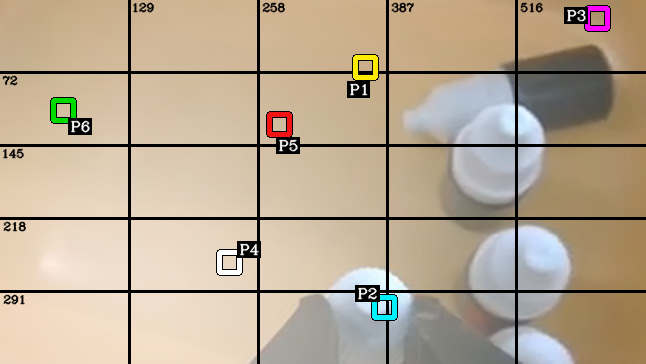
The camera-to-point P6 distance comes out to 182 millimeters.
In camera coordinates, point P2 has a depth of 101 millimeters.
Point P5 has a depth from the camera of 175 millimeters.
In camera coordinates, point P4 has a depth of 164 millimeters.
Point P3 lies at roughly 173 millimeters from the camera.
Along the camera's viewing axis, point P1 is 177 millimeters out.
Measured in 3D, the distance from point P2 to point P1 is 91 millimeters.
